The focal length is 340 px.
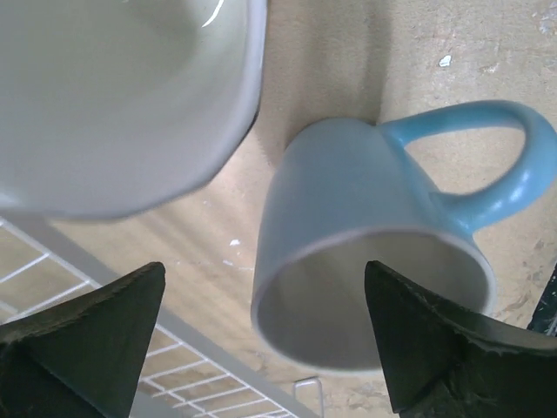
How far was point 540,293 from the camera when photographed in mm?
276

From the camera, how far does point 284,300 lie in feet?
0.471

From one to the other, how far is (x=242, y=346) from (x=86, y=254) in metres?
0.190

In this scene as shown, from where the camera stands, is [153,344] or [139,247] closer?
[139,247]

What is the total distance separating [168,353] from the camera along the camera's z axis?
32.2 centimetres

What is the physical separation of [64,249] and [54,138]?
0.110 metres

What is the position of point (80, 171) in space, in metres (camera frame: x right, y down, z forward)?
(-0.047, -0.009, 0.078)

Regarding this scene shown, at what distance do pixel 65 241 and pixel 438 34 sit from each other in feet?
0.688

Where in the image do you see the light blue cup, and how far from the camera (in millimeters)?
[348, 200], 107 millimeters

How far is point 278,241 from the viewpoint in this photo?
0.112 m

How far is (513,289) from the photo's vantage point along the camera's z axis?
0.272m

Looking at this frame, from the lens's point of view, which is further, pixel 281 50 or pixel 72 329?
pixel 281 50

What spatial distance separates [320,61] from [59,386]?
0.157m

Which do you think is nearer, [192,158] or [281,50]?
[192,158]

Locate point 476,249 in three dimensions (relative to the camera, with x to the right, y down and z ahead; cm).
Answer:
(5.7, 1.1, 9.8)

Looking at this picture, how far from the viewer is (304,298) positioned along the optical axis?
6.11 inches

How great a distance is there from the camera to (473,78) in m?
0.167

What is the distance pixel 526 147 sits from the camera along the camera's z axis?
91 millimetres
